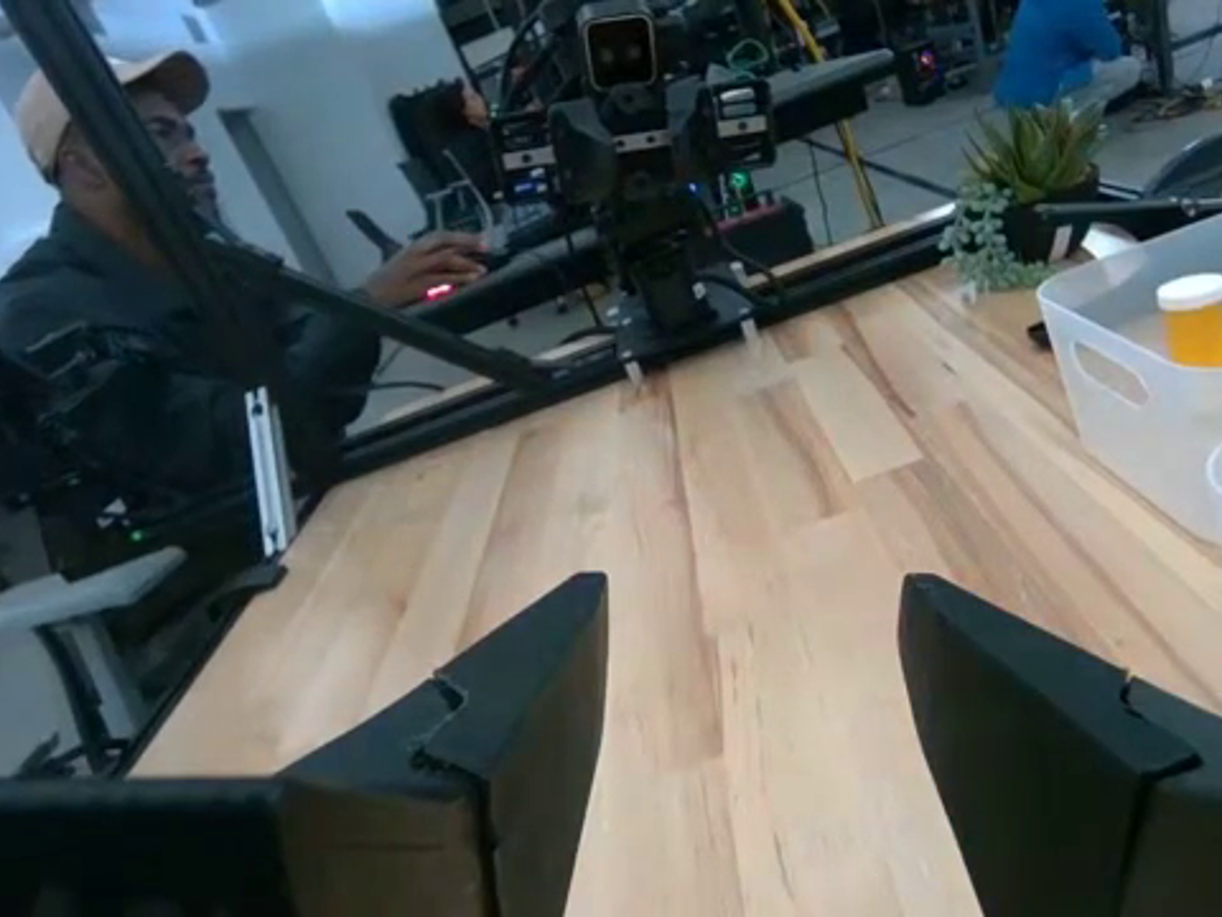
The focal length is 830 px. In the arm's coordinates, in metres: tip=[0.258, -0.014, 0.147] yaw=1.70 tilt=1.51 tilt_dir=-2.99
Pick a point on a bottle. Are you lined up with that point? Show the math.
Bottle: at (1192, 294)
Spot straight below the gripper: below the image
Error right in the image ~ 0.192 m
Error up in the image ~ 0.265 m
Image right, in the arm's axes = (cos(yaw), sin(yaw)) = (cos(1.70), sin(1.70)) = (-0.129, 0.992)
Image up, in the arm's axes = (-sin(yaw), cos(yaw)) = (-0.992, -0.129)
Move = error right * image right + error up * image up = 0.192 * (-0.129, 0.992) + 0.265 * (-0.992, -0.129) = (-0.288, 0.156) m
Goal = tip + move = (0.258, -0.014) + (-0.288, 0.156) = (-0.030, 0.142) m
Distance to move = sqrt((-0.288)**2 + 0.156**2) = 0.328 m
Lined up (within 0.02 m)? 0.328 >= 0.02, so no
